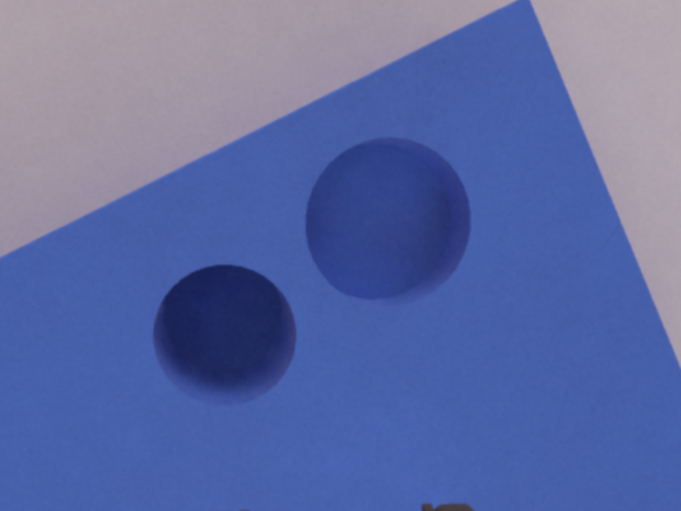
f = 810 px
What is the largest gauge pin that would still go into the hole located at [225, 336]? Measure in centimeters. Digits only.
3.1
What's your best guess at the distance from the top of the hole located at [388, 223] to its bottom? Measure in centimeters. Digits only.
1.5
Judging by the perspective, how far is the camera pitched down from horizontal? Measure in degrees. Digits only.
81
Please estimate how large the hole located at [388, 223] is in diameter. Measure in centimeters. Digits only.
3.7
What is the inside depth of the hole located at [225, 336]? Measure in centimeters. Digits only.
3.8
